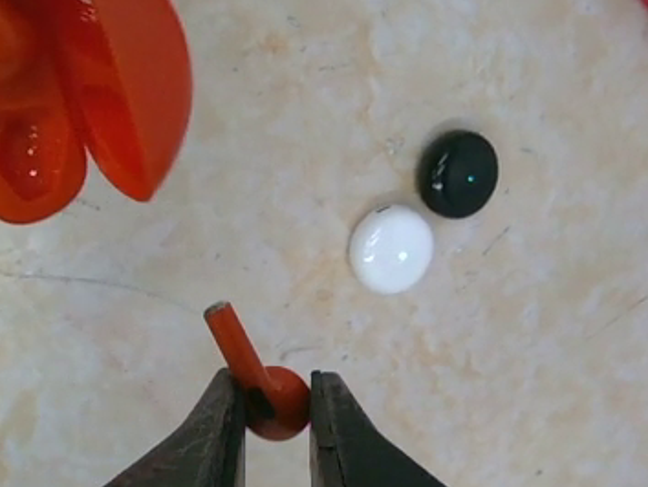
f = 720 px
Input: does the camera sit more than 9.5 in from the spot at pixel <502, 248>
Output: yep
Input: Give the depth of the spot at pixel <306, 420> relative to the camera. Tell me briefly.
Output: The depth is 5.6 in.
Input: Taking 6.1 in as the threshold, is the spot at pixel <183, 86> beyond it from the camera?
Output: nope
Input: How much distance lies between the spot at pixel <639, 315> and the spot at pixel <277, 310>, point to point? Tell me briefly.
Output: Just about 12.0 in.
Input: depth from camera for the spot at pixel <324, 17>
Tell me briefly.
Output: 13.8 in or so.
